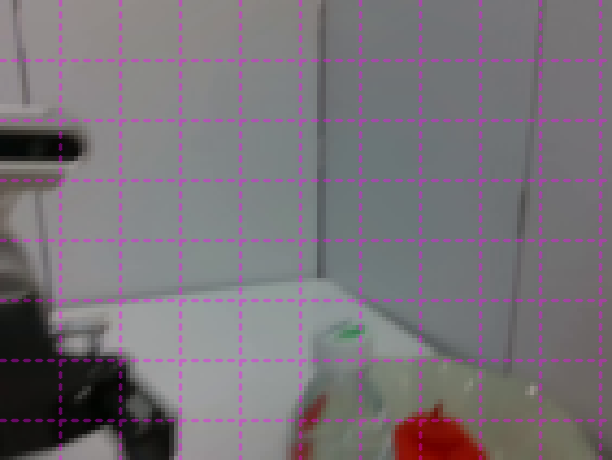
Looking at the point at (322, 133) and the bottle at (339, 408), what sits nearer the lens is the bottle at (339, 408).
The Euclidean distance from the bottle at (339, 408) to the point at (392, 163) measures 0.484 meters.
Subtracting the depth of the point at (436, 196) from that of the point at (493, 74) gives -0.099 meters.
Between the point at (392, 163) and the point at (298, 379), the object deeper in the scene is the point at (392, 163).
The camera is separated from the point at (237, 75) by 0.811 meters.
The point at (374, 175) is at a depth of 0.780 meters.
